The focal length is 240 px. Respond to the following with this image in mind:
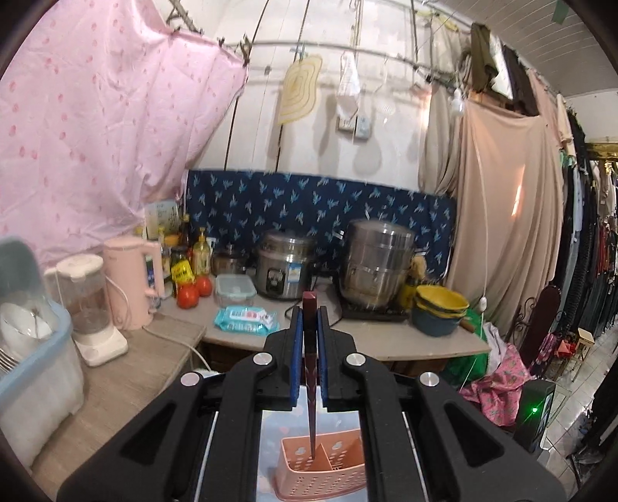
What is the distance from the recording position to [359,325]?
2.740 ft

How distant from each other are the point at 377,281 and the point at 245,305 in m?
0.48

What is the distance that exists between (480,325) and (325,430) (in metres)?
0.93

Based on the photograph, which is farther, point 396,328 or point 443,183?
point 443,183

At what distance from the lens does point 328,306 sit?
965mm

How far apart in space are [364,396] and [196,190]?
4.136ft

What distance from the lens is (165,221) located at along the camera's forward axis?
962 mm

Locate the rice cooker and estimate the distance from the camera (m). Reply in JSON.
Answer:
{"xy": [284, 272], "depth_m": 0.898}

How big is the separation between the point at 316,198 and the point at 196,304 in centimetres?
71.7

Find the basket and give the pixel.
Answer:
[325, 467]

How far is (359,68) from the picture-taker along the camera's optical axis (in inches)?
41.98

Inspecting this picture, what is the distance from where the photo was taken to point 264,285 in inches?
36.02

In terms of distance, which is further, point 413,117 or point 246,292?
point 413,117

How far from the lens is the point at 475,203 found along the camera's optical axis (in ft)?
3.24

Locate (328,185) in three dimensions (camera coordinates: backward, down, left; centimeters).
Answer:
(-110.9, -31.1, -9.1)

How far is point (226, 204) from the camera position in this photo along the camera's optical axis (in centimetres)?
113.6

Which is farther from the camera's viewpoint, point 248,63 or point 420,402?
point 248,63

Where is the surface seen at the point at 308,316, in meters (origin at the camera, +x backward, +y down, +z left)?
(-0.116, 0.033, 0.000)

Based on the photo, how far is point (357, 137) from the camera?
3.837ft
